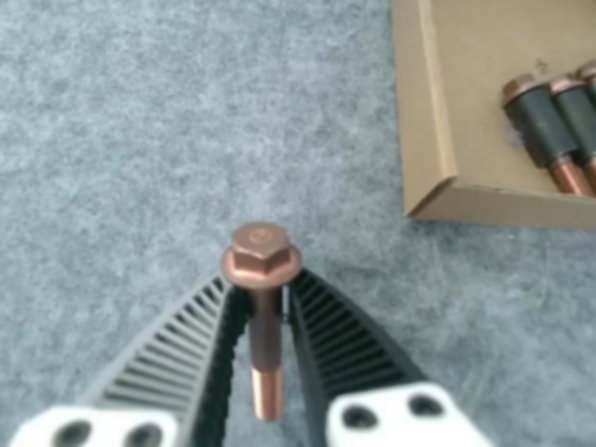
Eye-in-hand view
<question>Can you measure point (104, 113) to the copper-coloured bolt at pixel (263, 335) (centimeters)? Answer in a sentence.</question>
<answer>I'd say 14.8 centimetres.</answer>
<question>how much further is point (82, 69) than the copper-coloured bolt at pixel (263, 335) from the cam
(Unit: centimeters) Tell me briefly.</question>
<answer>Around 9.7 centimetres deeper.</answer>
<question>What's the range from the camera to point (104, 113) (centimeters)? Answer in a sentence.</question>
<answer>The depth is 20.9 centimetres.</answer>
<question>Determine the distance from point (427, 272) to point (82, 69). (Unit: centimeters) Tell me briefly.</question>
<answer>Best guess: 20.2 centimetres.</answer>
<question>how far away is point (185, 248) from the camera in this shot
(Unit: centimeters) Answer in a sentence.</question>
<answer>That's 18.3 centimetres.</answer>
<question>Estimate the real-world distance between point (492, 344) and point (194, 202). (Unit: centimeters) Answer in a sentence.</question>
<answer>My estimate is 14.6 centimetres.</answer>
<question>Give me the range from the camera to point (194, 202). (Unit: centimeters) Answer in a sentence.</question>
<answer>The depth is 19.2 centimetres.</answer>
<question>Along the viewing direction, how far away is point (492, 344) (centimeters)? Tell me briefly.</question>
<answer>18.5 centimetres from the camera.</answer>
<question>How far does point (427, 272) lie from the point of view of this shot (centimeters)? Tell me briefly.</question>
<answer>About 19.4 centimetres from the camera.</answer>
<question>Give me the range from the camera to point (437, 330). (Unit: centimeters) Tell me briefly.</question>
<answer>18.5 centimetres or so.</answer>
